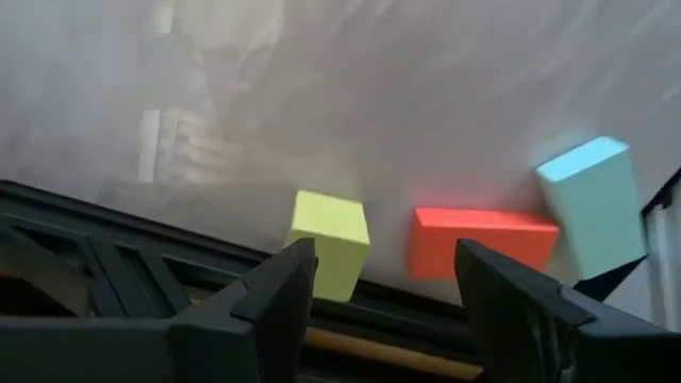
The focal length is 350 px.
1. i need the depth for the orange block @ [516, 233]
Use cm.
14.7 cm from the camera.
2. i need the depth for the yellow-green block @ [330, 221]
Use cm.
13.7 cm from the camera.
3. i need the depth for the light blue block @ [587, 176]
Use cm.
13.9 cm from the camera.
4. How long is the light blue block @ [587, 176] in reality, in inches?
It's 2.2 in long.
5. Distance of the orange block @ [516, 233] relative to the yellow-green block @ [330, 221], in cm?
Just about 8.0 cm.
